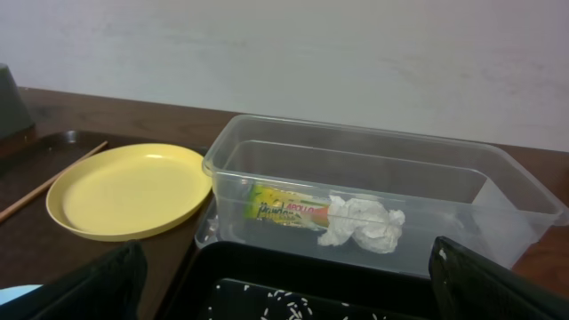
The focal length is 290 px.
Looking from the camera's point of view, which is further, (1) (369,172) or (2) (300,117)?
(2) (300,117)

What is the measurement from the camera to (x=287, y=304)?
25.7 centimetres

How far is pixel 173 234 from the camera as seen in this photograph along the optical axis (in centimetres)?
31.0

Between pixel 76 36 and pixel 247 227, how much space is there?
1.912ft

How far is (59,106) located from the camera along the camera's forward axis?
1.910ft

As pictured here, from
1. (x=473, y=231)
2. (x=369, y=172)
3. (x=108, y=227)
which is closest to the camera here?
(x=473, y=231)

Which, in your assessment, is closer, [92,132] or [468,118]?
[92,132]

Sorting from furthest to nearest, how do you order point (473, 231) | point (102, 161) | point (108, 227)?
point (102, 161)
point (108, 227)
point (473, 231)

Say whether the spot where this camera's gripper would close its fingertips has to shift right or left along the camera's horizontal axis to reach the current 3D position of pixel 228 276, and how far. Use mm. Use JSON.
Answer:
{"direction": "left", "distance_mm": 50}

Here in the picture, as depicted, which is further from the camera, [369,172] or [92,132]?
[92,132]

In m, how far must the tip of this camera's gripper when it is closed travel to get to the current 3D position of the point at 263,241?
0.207

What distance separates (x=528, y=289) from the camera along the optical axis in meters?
0.061

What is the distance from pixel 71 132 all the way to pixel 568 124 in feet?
2.968

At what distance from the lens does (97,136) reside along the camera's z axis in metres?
0.460

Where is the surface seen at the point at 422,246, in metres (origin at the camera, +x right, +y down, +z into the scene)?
(0.130, 0.081, 0.264)

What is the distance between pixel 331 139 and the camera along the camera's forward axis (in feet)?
1.153

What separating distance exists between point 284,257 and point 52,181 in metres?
0.319

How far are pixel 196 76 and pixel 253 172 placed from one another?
0.323 meters

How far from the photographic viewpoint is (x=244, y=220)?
0.930ft

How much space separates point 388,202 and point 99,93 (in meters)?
0.665

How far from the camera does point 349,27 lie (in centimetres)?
52.3

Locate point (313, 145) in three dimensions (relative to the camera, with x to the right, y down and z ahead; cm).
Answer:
(3.9, -1.7, 35.7)

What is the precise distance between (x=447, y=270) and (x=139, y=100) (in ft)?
2.247

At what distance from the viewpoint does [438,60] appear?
533mm

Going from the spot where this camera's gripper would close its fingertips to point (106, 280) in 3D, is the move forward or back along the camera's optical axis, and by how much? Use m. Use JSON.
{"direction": "back", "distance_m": 0.017}

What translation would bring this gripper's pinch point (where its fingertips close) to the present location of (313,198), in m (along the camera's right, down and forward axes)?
(0.028, 0.000, 0.160)

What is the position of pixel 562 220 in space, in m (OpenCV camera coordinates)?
(0.220, 0.049, 0.225)
